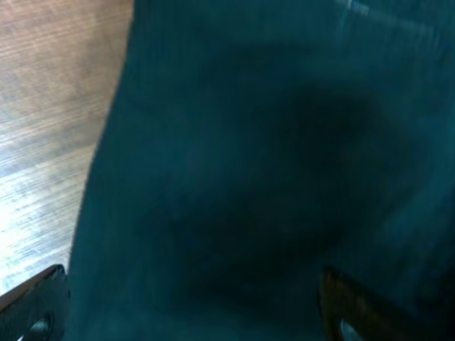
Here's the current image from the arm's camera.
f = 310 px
Robot self-check: advance 0.14 meters in gripper direction; still short of the black fabric at [295, 159]? (Y/N)
Answer: N
Left or right of the claw is the black fabric at [295, 159]?
Answer: right
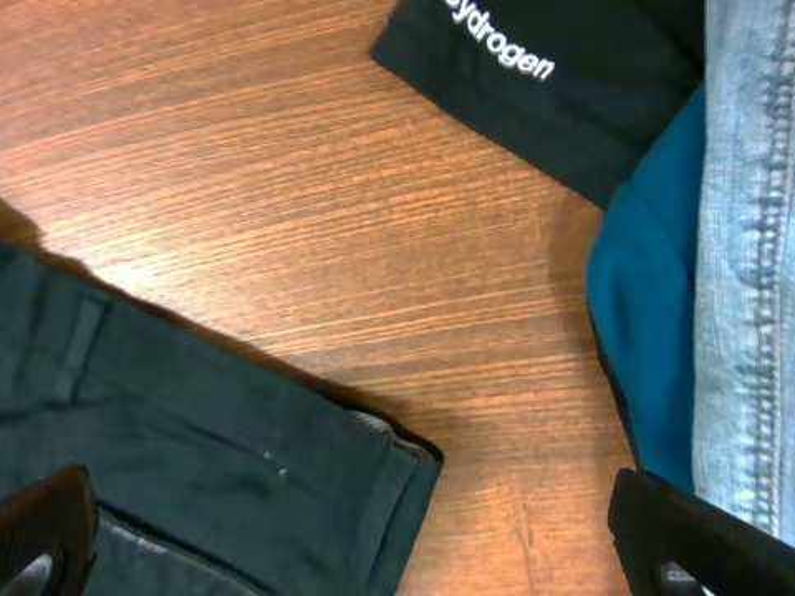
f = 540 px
Robot self-check: advance 0.1 meters in gripper direction; still short of the black fabric at [577, 118]? (Y/N)
Answer: Y
Left or right of the claw is the black fabric at [577, 118]?
Answer: right
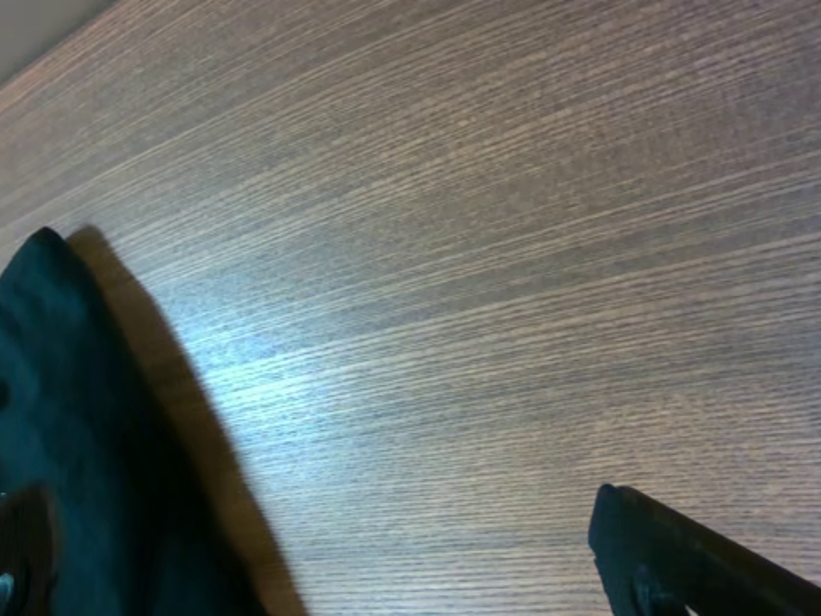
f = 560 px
Robot self-check: advance 0.099 meters in gripper direction; still short of the black fabric at [65, 394]? (Y/N)
Answer: Y
Left or right of the claw is the black fabric at [65, 394]?
Answer: left
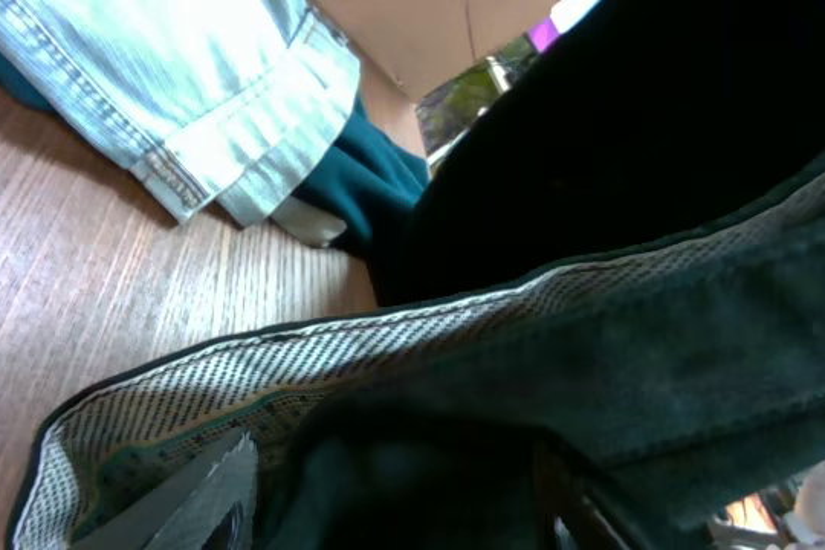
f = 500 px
Robot self-check: advance 0.051 meters in gripper direction; still short of the black fabric at [680, 104]? (Y/N)
Answer: Y
Left or right of the claw is the black fabric at [680, 104]?
Answer: right
